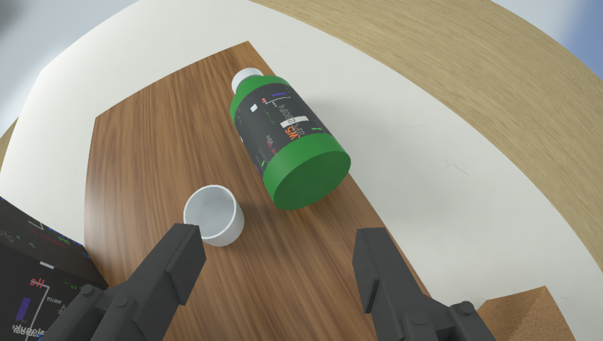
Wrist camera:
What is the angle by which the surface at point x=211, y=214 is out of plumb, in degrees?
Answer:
Around 90 degrees
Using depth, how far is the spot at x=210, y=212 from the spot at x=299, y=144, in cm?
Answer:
Around 8.7 cm
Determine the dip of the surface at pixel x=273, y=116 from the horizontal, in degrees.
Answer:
Around 9 degrees
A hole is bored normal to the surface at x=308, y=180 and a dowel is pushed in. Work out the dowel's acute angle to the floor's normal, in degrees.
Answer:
Around 90 degrees
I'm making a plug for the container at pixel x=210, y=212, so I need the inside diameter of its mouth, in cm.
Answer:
Around 3.5 cm
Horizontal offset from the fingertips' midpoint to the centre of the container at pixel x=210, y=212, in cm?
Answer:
Around 6.2 cm
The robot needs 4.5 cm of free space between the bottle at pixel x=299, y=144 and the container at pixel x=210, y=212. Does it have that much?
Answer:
No
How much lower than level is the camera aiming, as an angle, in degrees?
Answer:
Around 58 degrees
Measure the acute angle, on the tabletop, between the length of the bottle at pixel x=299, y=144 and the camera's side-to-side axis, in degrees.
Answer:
Around 62 degrees
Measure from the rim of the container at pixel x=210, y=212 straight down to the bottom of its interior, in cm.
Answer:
Around 1.8 cm
